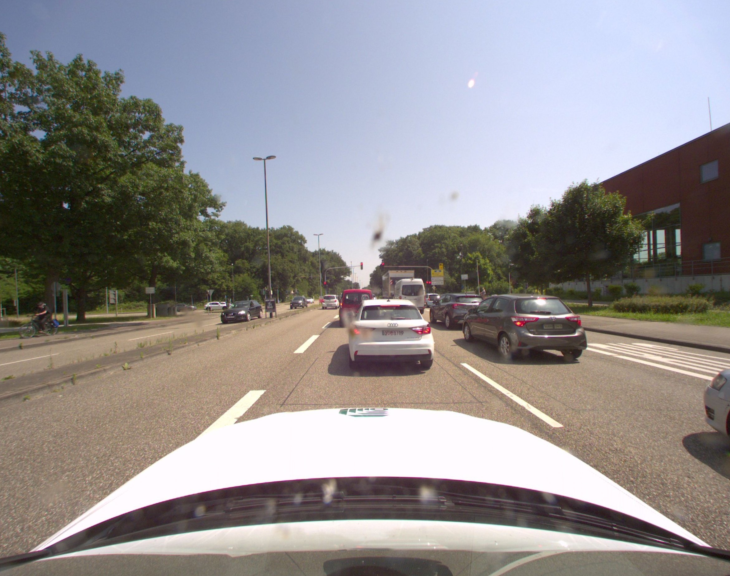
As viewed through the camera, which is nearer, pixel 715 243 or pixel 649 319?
pixel 649 319

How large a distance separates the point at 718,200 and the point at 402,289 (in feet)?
76.6

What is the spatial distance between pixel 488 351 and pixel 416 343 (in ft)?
9.83

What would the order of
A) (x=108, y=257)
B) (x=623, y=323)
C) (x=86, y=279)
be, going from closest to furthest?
(x=623, y=323) → (x=108, y=257) → (x=86, y=279)

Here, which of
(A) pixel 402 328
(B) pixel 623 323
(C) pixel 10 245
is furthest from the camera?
(C) pixel 10 245

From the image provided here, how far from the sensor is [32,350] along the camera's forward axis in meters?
11.4

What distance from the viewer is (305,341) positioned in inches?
383

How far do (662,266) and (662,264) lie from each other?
215 millimetres

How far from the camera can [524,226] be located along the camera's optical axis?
25.5m

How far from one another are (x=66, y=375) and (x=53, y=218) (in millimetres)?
16638

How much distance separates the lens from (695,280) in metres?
22.1

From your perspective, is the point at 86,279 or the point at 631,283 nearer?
the point at 631,283

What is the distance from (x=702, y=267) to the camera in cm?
2333

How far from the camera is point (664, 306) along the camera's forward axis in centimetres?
1404

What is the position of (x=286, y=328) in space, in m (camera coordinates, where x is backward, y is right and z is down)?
(-13.43, -3.57, 1.83)

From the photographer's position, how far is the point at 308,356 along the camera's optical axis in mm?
7455

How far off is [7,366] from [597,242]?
26049 millimetres

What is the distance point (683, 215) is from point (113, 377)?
36.2m

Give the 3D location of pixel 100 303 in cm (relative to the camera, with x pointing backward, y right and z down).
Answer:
(-6808, -6106, 354)

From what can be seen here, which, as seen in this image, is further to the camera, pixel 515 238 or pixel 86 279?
pixel 86 279

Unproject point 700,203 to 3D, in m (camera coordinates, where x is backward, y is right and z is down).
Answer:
(-23.32, 25.17, -6.26)

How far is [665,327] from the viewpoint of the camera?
11.1 metres

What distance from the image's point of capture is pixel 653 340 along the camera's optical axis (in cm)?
958
